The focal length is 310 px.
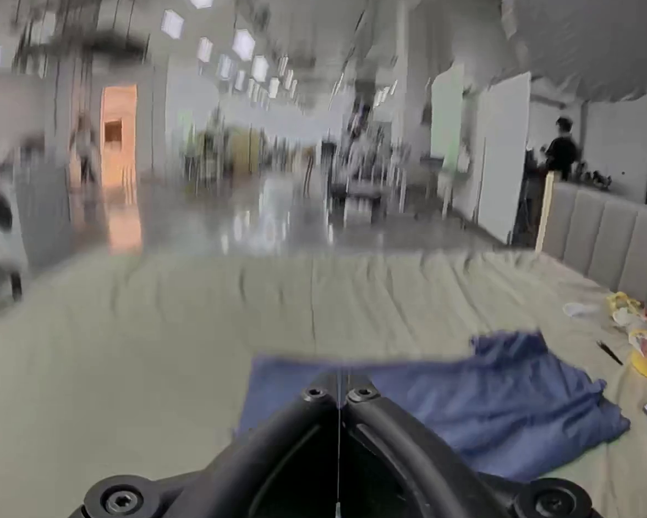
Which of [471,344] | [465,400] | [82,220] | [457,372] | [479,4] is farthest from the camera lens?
[479,4]

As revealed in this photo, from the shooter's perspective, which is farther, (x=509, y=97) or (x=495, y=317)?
(x=509, y=97)

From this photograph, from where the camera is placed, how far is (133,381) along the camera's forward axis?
480mm

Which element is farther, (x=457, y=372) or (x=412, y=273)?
(x=412, y=273)

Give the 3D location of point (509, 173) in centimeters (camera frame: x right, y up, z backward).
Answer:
(188.6, 84.4, -273.6)

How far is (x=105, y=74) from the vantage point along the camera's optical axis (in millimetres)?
5371

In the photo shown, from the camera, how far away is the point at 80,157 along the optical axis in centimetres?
554.3

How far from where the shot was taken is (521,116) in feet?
7.744

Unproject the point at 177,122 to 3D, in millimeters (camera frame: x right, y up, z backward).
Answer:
(-3481, 3157, -6440)

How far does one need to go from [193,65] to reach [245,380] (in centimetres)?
790.0

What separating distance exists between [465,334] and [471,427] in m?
0.294

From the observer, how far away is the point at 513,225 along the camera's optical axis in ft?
8.915

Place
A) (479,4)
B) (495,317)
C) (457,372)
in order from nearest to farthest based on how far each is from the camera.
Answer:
(457,372) < (495,317) < (479,4)

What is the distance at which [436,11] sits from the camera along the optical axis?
188.94 inches

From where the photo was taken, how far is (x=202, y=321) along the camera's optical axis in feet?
2.282

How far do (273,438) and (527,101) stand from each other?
3.222 m

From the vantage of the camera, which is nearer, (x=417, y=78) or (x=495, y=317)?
(x=495, y=317)

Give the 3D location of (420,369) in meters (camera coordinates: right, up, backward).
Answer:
(0.183, -0.215, -0.561)

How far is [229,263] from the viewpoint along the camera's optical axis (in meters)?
1.047

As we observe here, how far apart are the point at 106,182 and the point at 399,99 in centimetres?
685.0

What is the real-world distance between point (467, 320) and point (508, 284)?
32.7 cm

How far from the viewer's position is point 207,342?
0.621m

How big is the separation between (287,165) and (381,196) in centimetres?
387.3
